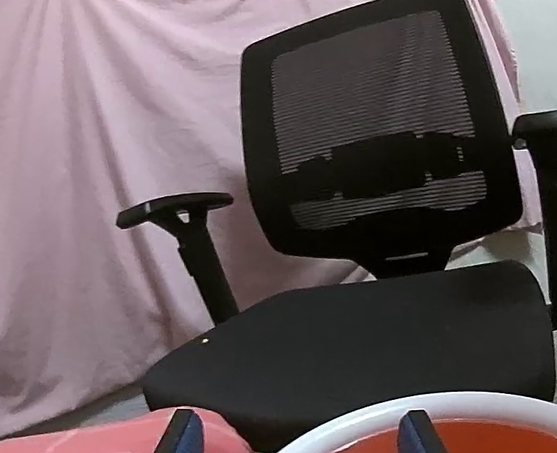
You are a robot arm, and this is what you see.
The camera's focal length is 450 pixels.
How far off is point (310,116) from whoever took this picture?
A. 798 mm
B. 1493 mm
A.
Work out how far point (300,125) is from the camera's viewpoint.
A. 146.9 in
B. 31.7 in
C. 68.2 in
B.
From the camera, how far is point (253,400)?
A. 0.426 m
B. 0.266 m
A.
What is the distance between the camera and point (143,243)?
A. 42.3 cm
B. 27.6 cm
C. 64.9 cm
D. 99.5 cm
D.
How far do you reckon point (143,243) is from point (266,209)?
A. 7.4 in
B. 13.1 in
B.
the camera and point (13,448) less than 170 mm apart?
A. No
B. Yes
A.
